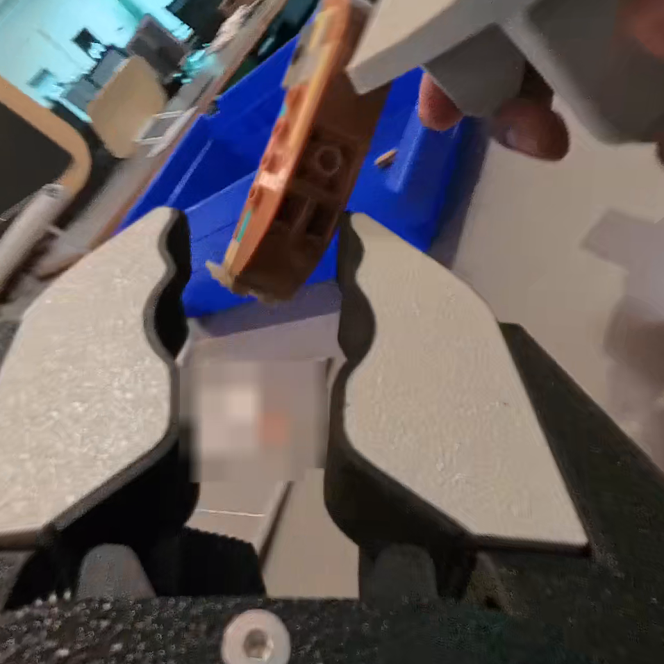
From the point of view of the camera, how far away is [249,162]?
58.2 cm

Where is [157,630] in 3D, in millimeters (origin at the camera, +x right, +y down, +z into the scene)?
(-16, 26, 52)

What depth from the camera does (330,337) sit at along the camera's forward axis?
346mm

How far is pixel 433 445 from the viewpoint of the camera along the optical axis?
76 mm

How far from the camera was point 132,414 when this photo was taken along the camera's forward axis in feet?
0.243

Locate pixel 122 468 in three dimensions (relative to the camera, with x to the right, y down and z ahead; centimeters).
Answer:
(-2.6, 1.6, 6.7)

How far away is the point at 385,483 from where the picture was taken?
7.1cm

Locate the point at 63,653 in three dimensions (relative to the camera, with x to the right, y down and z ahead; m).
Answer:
(-0.024, 0.027, 0.049)

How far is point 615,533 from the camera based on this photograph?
0.228 feet

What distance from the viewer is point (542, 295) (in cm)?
25.8

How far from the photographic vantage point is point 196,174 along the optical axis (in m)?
0.538

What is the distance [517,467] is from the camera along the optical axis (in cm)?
7.5
